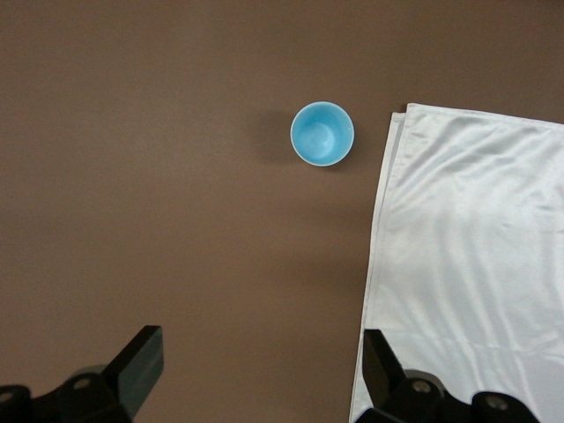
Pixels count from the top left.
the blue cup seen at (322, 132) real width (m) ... 0.084
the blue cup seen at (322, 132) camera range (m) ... 0.488
